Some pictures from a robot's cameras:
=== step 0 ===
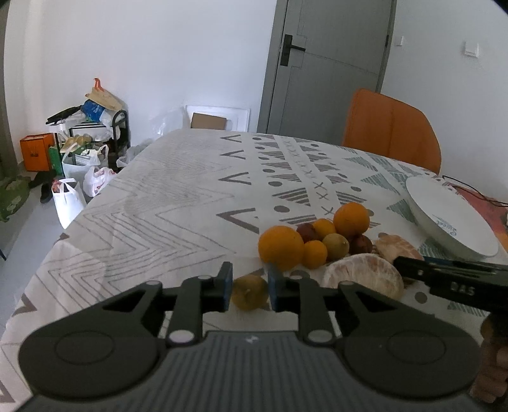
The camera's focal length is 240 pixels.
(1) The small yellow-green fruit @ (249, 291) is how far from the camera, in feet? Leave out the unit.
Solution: 0.4
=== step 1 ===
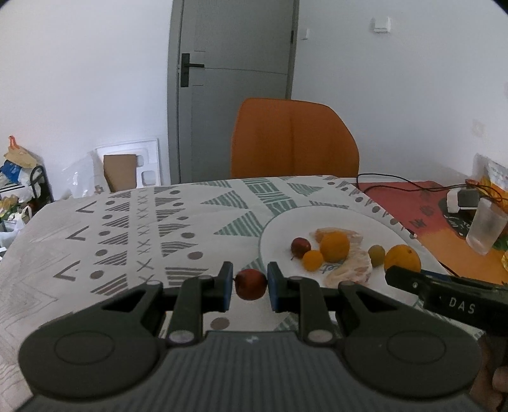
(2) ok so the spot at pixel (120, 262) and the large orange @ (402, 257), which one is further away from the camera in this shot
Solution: spot at pixel (120, 262)
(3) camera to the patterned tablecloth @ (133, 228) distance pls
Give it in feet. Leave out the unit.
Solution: 1.1
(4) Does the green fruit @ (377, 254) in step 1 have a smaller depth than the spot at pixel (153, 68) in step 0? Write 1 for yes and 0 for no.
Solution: 1
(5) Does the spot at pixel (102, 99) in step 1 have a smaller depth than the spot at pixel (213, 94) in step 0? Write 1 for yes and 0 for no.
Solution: 1
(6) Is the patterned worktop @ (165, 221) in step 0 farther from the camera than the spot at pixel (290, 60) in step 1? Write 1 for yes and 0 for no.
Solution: 0
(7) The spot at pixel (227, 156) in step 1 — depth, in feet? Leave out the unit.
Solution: 5.6
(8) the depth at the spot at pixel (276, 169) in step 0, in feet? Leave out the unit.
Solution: 1.2
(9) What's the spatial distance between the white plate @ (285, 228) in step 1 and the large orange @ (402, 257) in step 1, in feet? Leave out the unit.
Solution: 0.5
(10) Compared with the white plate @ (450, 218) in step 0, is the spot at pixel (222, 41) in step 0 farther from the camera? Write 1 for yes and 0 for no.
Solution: 1
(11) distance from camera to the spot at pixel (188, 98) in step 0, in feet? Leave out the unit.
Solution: 5.0
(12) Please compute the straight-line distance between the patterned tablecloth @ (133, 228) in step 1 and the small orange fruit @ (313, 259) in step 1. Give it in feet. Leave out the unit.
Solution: 0.8
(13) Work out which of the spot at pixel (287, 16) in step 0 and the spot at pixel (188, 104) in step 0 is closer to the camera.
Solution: spot at pixel (287, 16) in step 0
